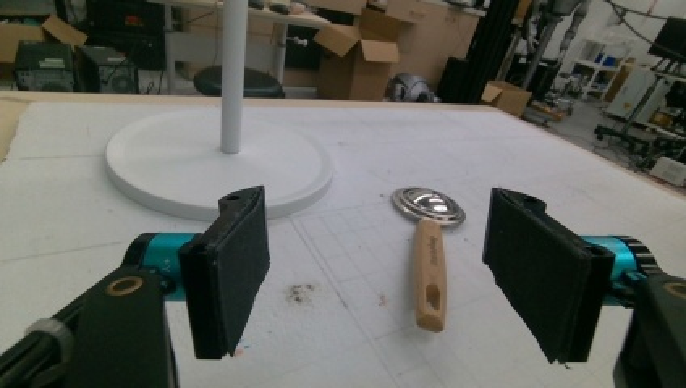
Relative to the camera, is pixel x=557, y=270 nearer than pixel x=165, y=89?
yes
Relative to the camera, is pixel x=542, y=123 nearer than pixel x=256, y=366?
no
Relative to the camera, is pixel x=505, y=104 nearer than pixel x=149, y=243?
no
